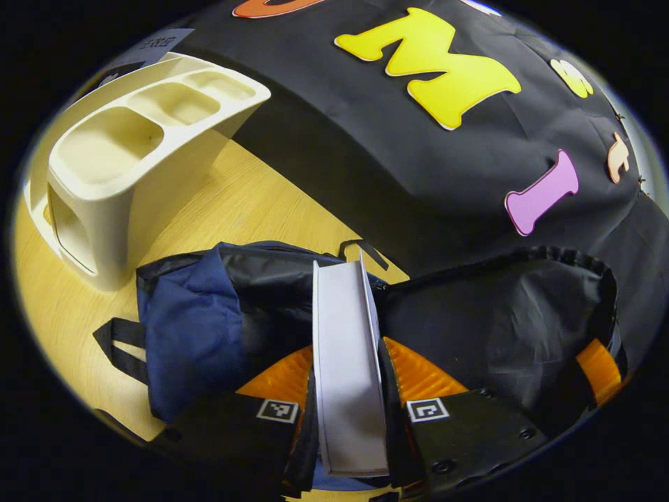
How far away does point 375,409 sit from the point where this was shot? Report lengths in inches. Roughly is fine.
about 3 in
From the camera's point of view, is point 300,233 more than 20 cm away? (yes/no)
yes
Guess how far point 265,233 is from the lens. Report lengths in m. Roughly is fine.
about 0.33 m
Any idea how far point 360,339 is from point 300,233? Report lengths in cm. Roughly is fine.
about 31 cm
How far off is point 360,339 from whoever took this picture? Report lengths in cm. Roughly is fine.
about 11 cm
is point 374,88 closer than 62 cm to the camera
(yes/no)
yes
